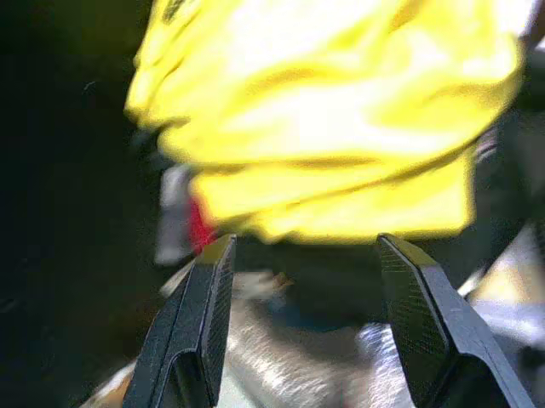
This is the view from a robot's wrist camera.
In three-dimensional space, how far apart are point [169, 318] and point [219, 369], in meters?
0.019
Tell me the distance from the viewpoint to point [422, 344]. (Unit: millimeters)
79
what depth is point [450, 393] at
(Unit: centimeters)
7.2
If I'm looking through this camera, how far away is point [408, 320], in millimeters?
88
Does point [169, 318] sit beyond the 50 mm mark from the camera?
Yep.
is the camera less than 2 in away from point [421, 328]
Nope.
